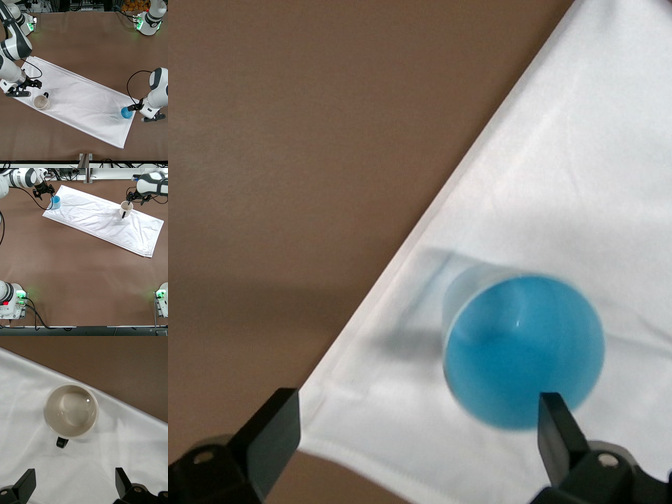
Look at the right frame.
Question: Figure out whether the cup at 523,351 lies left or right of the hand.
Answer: right

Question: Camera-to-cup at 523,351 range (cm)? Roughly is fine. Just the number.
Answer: 25

